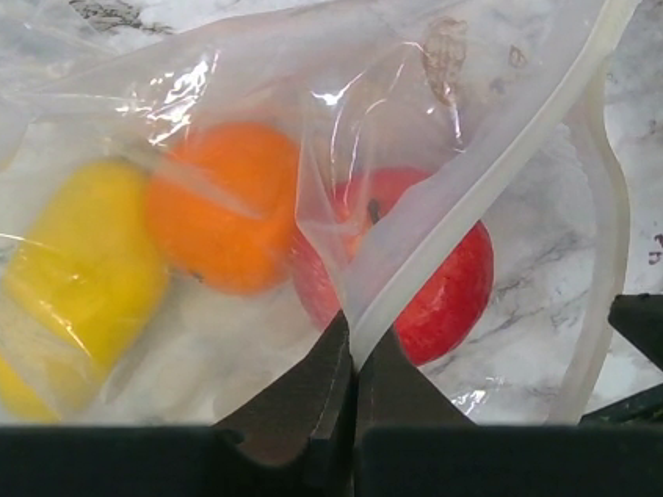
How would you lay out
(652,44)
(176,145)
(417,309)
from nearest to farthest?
(417,309)
(176,145)
(652,44)

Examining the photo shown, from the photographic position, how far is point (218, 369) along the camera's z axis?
1.106 feet

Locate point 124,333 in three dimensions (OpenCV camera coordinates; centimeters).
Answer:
(-9.1, 3.7, 28.2)

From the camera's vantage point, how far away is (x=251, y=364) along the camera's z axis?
0.338m

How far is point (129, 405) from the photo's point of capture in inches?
13.17

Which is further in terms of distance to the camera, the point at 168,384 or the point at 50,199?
the point at 168,384

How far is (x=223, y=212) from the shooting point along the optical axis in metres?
0.246

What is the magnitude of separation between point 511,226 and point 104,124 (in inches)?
8.40

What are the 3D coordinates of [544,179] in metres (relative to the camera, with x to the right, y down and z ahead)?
(0.117, -0.038, 0.326)

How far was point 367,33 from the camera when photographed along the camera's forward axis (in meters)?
0.298

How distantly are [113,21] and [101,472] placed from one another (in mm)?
295

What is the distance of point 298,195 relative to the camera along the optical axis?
25.2 cm

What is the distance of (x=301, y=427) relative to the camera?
7.9 cm

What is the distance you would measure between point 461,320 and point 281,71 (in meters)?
0.156

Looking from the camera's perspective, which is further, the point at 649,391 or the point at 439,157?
the point at 649,391

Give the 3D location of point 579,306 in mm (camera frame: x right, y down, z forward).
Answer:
(145, 34, 348)

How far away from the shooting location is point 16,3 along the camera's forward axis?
28.6cm

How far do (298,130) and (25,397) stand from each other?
16.9 cm

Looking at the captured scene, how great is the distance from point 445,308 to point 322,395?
12.8cm

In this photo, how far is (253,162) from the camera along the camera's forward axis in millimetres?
251

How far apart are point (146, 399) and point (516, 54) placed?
0.865ft

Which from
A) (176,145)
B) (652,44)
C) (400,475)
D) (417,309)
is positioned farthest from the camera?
(652,44)

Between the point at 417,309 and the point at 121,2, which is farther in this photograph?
the point at 121,2
